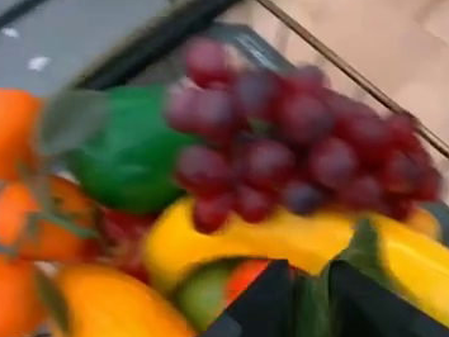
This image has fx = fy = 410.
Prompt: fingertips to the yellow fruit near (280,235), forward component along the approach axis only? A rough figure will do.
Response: Still 0.07 meters.

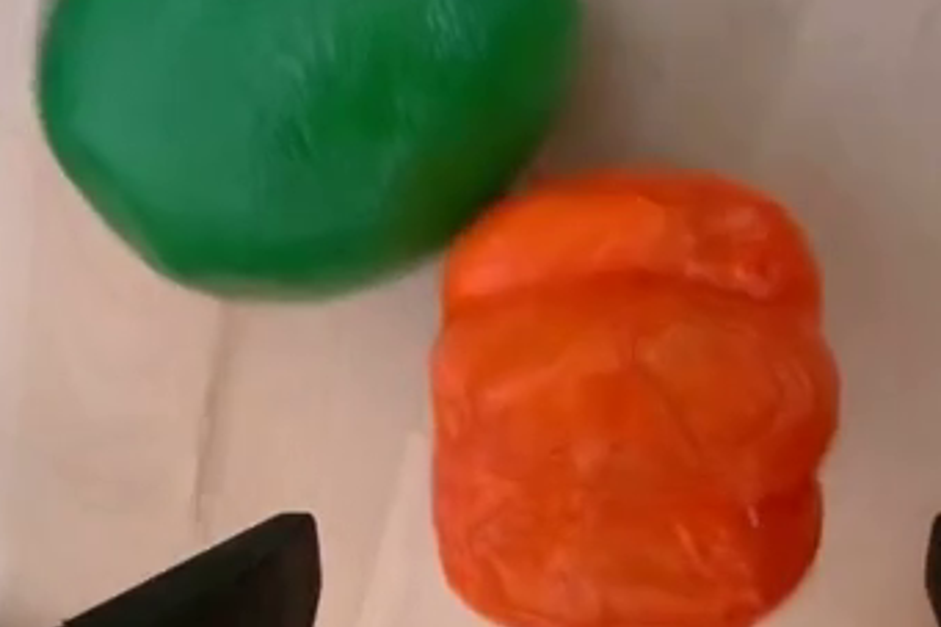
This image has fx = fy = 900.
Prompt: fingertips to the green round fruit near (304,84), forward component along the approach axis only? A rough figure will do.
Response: Still 0.02 meters.

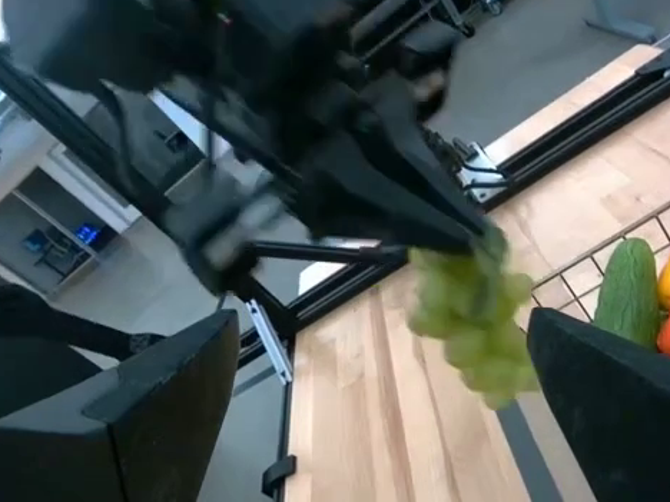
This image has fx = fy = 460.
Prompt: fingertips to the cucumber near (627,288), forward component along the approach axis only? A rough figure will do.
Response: Still 0.22 meters.

